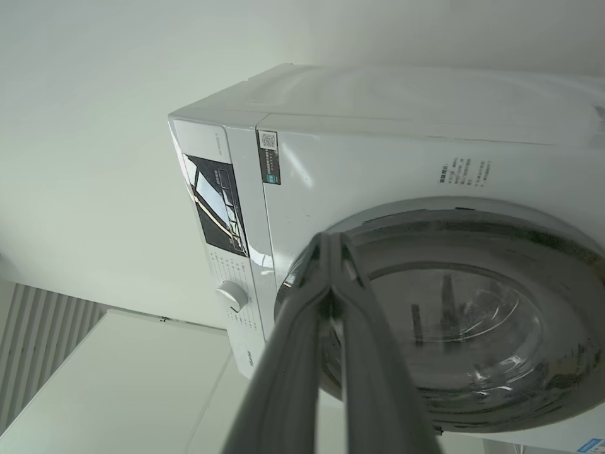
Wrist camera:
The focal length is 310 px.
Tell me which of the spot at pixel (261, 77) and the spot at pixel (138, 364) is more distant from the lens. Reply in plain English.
The spot at pixel (138, 364) is farther.

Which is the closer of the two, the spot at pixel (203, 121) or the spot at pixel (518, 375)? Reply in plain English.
Should be the spot at pixel (203, 121).

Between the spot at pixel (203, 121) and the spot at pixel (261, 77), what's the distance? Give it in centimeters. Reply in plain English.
Close to 28.4 cm.

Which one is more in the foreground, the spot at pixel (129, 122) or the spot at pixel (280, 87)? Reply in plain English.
The closer one is the spot at pixel (280, 87).

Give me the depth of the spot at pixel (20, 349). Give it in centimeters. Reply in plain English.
It's about 200.5 cm away.

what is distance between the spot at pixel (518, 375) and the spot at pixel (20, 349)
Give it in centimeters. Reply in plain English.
About 265.9 cm, straight-line.

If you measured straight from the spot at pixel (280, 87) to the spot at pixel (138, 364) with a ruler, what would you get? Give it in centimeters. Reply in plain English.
About 146.7 cm, straight-line.

